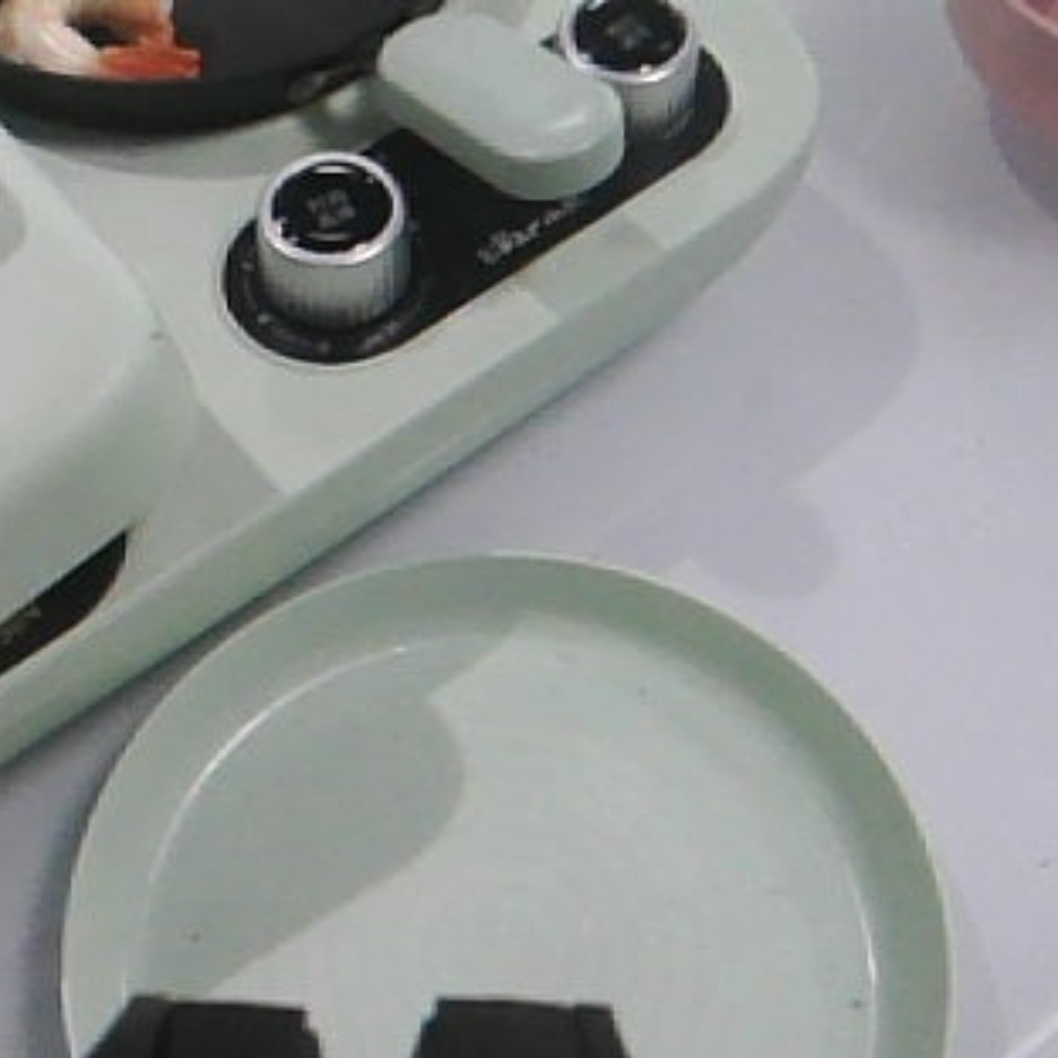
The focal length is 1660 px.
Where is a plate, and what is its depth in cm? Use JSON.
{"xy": [520, 778], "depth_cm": 38.0}
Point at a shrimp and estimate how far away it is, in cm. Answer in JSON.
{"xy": [137, 59], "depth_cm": 39.1}
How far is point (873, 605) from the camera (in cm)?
40.4
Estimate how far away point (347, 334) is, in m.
0.365
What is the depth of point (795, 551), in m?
0.411
